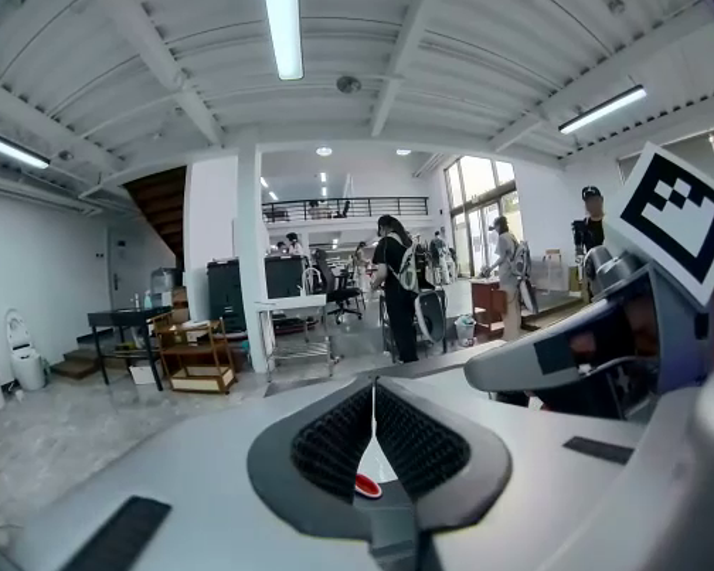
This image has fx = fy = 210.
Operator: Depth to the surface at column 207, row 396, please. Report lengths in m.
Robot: Around 1.76m
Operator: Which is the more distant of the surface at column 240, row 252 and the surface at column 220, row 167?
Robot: The surface at column 220, row 167
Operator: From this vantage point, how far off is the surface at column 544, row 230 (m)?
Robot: Around 3.46m
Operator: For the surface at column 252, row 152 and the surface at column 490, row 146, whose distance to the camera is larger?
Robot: The surface at column 490, row 146
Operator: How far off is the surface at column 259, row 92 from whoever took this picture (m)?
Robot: Around 1.56m
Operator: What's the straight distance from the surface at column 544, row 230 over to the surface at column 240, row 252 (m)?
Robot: Around 5.40m
